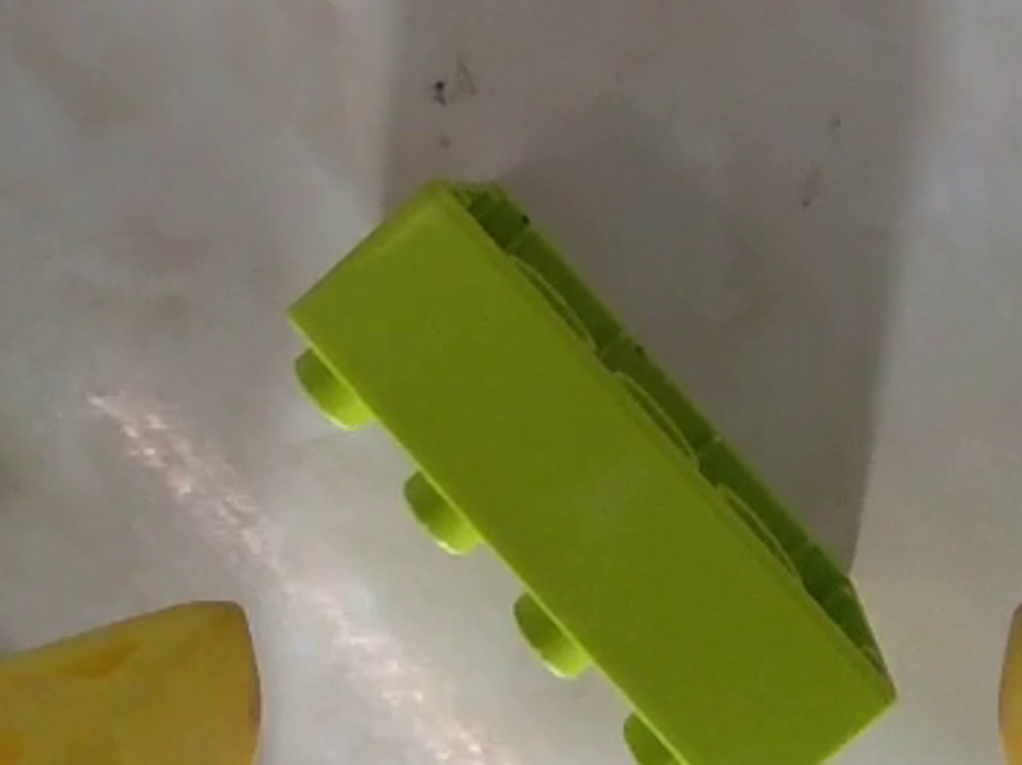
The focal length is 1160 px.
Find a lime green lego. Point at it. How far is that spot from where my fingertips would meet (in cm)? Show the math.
Where the fingertips would meet: pixel (631, 661), depth ≈ 9.3 cm
Lime green lego: pixel (590, 493), depth ≈ 10.4 cm
Forward = object depth − fingertip depth = 10.4 − 9.3 = 1.1 cm
Right of the fingertips ≈ -0.4 cm
Down from the fingertips ≈ -1.1 cm
Straight-line distance = √(forward² + right² + down²) = √(1.1² + (-0.4)² + (-1.1)²) = 1.6 cm
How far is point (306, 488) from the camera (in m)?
0.138
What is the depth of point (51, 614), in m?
0.141
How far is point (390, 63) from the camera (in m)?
0.136
